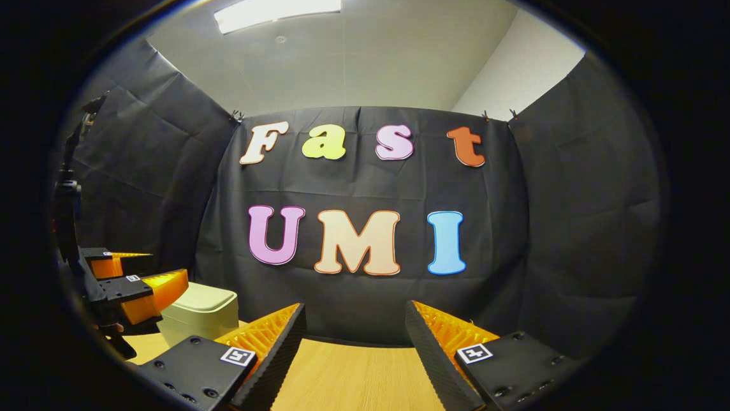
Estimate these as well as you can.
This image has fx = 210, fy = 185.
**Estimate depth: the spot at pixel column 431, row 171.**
0.946 meters

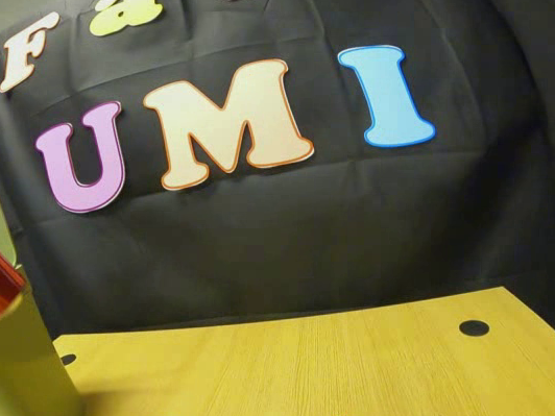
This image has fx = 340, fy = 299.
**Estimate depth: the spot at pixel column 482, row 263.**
0.674 meters

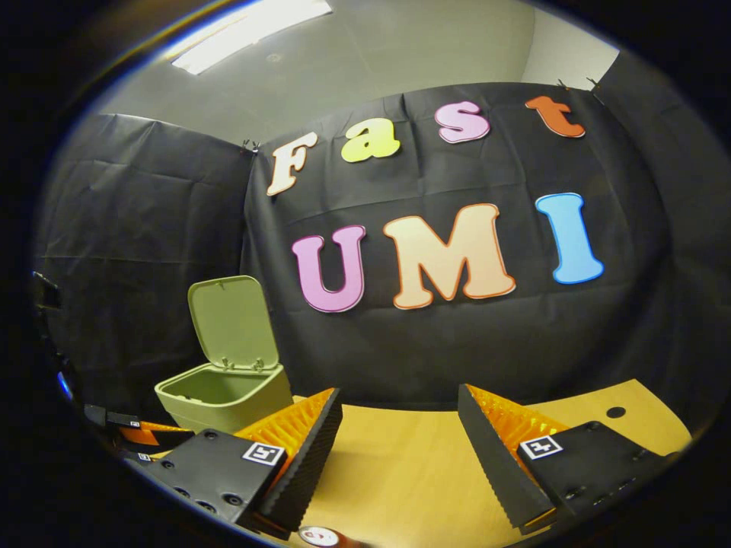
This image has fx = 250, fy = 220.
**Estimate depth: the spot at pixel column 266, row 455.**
0.059 meters

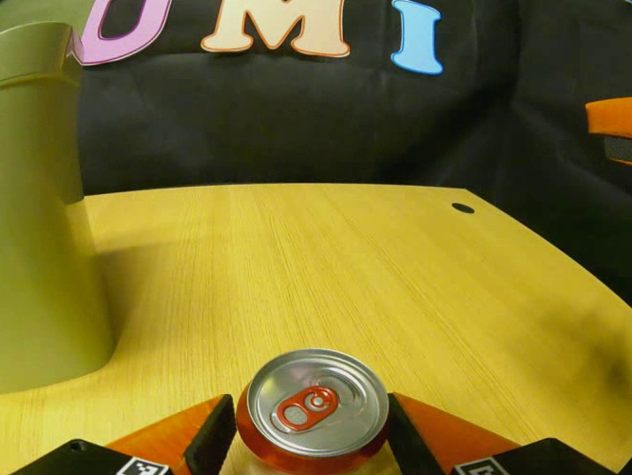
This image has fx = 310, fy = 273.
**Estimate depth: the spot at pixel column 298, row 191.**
0.556 meters

